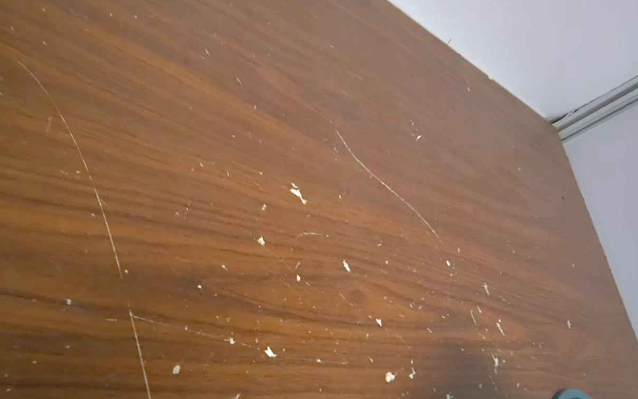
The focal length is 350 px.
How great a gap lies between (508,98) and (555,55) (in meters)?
0.09

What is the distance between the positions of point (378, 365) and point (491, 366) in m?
0.14

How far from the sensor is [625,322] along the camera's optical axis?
0.60 metres

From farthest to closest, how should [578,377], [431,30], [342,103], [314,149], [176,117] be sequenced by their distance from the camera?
[431,30] > [578,377] > [342,103] > [314,149] > [176,117]

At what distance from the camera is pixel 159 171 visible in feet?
0.65

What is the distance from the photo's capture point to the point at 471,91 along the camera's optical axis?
58.6 centimetres

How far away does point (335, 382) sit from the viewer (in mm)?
212

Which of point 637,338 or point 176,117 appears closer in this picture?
point 176,117

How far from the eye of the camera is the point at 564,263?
0.54 m

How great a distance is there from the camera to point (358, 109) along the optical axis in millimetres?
367

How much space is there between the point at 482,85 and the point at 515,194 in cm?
17.9

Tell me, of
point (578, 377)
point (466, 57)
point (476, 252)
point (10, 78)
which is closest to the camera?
point (10, 78)

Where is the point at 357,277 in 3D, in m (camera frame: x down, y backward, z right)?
(0.055, -0.266, 0.026)

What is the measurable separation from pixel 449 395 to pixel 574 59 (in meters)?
0.63

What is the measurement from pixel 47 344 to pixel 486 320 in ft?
1.17

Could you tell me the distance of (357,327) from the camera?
0.801 feet

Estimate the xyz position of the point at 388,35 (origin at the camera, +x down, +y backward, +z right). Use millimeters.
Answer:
(-175, -481, 73)

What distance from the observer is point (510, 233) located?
46.8cm

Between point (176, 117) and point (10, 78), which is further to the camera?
point (176, 117)

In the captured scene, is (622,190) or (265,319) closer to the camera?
(265,319)

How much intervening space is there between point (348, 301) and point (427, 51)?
1.283ft

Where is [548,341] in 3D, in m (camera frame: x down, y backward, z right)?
(0.146, -0.418, 0.239)

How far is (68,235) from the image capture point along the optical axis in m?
0.15
